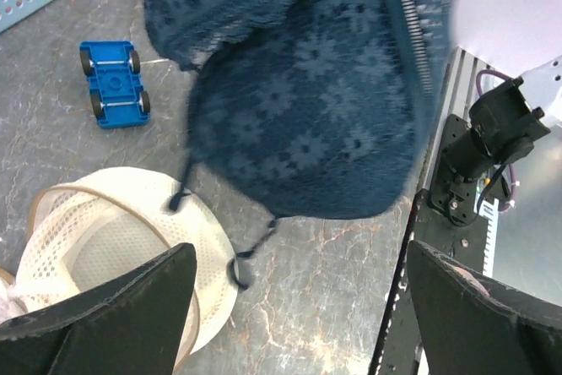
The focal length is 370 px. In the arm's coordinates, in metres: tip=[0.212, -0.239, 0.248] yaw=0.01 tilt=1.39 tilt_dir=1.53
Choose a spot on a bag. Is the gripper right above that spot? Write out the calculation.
Bag: pixel (126, 228)
Going straight down, the gripper lands at: (230, 339)
Gap right in the image ≈ -0.113 m
Gap up in the image ≈ 0.099 m
Image right, in the arm's axes = (cos(yaw), sin(yaw)) = (cos(0.01), sin(0.01)) = (1.000, 0.010)
Image up, in the arm's axes = (-sin(yaw), cos(yaw)) = (-0.010, 1.000)
Move = gap right · image right + gap up · image up = -0.113 · (1.000, 0.010) + 0.099 · (-0.010, 1.000) = (-0.114, 0.098) m
Target = tip + move = (0.212, -0.239) + (-0.114, 0.098) = (0.098, -0.141) m
Distance to move = √((-0.114)² + 0.098²) = 0.150 m
Lined up (within 0.02 m)? 0.150 ≥ 0.02, so no
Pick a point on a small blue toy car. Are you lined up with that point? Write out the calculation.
Small blue toy car: pixel (116, 82)
Going straight down, the gripper lands at: (230, 339)
Gap right in the image ≈ -0.154 m
Gap up in the image ≈ 0.259 m
Image right, in the arm's axes = (cos(yaw), sin(yaw)) = (cos(0.01), sin(0.01)) = (1.000, 0.010)
Image up, in the arm's axes = (-sin(yaw), cos(yaw)) = (-0.010, 1.000)
Move = gap right · image right + gap up · image up = -0.154 · (1.000, 0.010) + 0.259 · (-0.010, 1.000) = (-0.157, 0.257) m
Target = tip + move = (0.212, -0.239) + (-0.157, 0.257) = (0.055, 0.018) m
Distance to move = √((-0.157)² + 0.257²) = 0.301 m
Lined up (within 0.02 m)? 0.301 ≥ 0.02, so no
